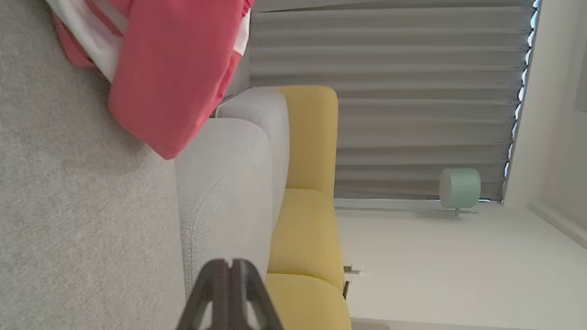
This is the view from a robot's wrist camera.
Input: How far away does the surface at (x=399, y=292) sit from the point where this was shot?
Output: Roughly 2.23 meters
Input: Measure the straight-line distance from the surface at (x=81, y=39) to the surface at (x=558, y=247).
Output: Roughly 3.18 meters
Input: Would the surface at (x=205, y=88) be farther from the viewpoint than the surface at (x=553, y=284)?
Output: No
Input: Is the surface at (x=566, y=154) at less than 2 meters from the camera?
Output: No
